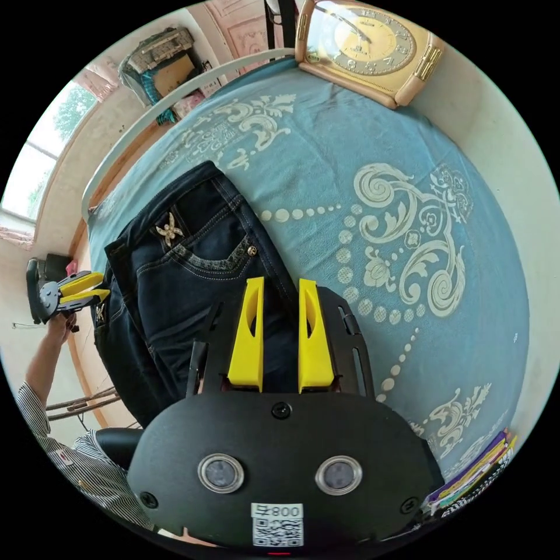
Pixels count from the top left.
The camera sees point (406, 343) at a depth of 6.1 inches.
The camera sees point (165, 325) at a depth of 7.2 inches.
The camera sees point (380, 370) at a depth of 6.2 inches.
The camera sees point (287, 230) at a depth of 7.3 inches.
The camera sees point (342, 408) at a depth of 1.7 inches.
